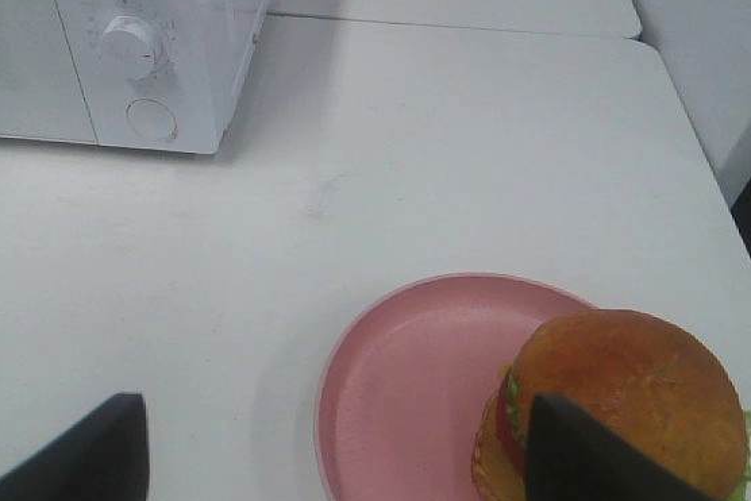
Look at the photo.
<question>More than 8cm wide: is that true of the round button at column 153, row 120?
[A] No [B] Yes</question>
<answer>[A]</answer>
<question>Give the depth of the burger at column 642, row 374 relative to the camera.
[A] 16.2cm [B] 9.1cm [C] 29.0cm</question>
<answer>[C]</answer>
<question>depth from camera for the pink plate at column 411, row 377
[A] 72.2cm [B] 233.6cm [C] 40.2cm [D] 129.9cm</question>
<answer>[C]</answer>
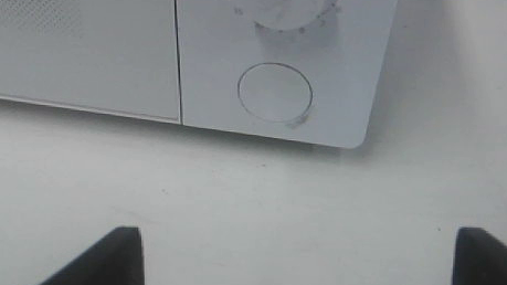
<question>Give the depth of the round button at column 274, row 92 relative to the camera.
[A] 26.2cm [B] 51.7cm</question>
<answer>[A]</answer>
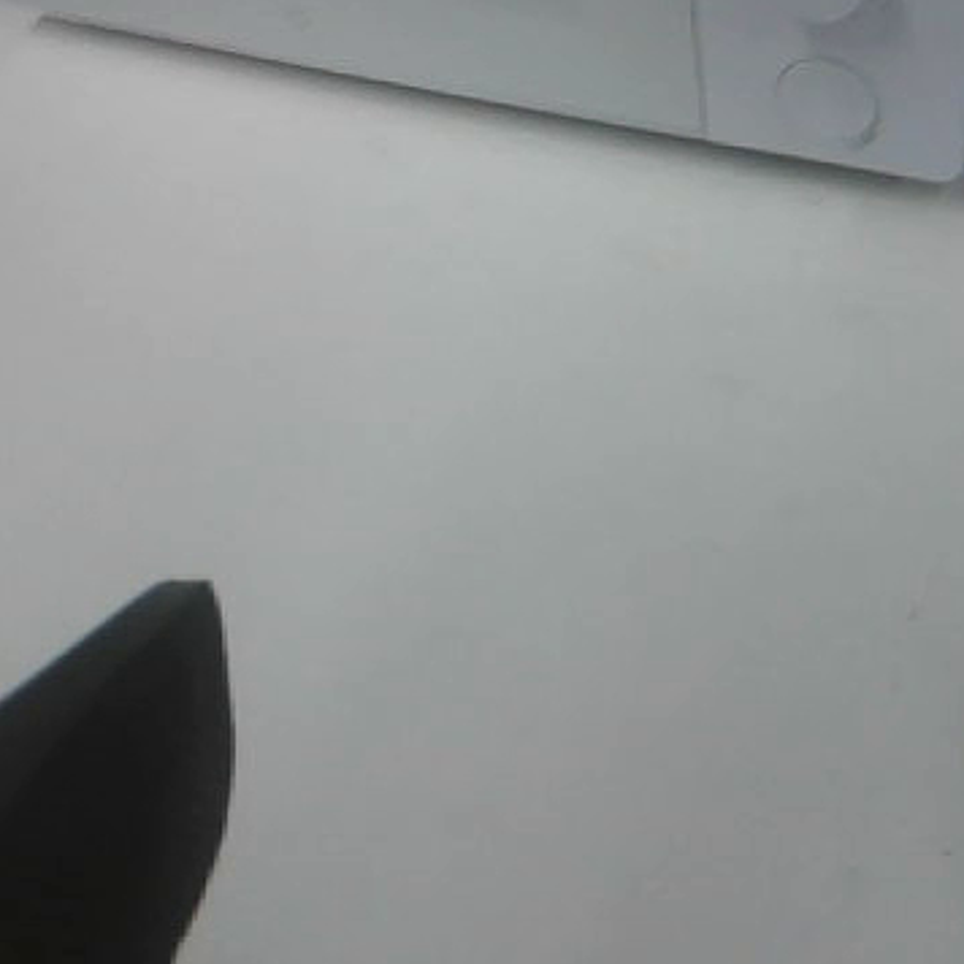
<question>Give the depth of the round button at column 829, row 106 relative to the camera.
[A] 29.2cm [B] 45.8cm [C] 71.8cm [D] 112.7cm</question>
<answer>[B]</answer>
